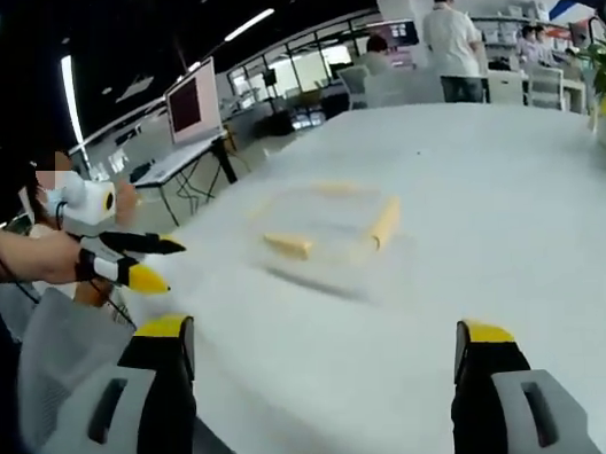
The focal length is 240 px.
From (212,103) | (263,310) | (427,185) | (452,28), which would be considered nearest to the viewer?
(263,310)

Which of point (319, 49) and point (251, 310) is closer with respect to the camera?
point (251, 310)

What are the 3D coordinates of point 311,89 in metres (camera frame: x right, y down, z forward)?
(0.154, -3.073, 4.846)

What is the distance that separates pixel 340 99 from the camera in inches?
154.74

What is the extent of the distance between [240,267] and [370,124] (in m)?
0.700

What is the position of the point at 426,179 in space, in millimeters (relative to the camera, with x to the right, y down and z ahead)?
(220, -84, 390)

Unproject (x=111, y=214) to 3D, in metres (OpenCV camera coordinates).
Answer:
(-0.268, -0.013, 0.262)

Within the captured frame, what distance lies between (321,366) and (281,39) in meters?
5.980

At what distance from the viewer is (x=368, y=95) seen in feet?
4.283

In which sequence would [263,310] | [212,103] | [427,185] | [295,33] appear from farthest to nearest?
[295,33]
[212,103]
[427,185]
[263,310]

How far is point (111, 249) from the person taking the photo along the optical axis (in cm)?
27.1

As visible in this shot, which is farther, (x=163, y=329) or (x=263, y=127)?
(x=263, y=127)

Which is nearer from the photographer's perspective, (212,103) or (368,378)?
(368,378)

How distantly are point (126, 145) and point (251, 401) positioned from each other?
6142mm

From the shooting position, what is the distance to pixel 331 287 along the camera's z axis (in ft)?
0.904

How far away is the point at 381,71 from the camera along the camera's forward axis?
197.0 cm

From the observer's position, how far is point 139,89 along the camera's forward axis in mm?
3989

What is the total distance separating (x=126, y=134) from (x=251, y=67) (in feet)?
11.221

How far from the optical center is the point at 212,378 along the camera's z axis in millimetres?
214

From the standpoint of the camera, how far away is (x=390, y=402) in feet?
0.488

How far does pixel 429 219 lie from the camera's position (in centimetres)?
30.6

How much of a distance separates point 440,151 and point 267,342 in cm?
49.9

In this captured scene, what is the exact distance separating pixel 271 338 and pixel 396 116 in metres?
0.879
